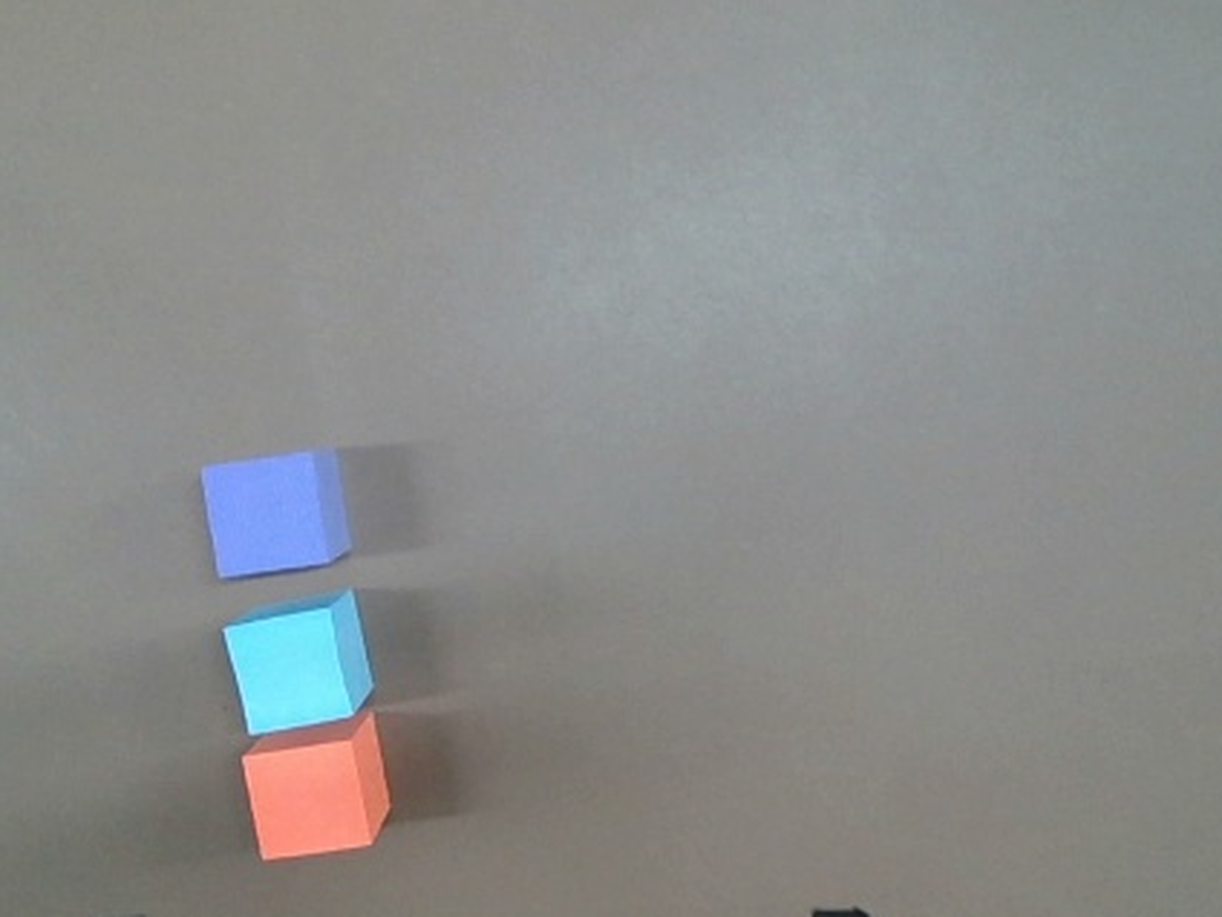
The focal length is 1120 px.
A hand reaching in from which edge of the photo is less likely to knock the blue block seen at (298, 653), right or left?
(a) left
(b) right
(b)
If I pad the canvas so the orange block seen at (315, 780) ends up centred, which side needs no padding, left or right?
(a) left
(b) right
(b)
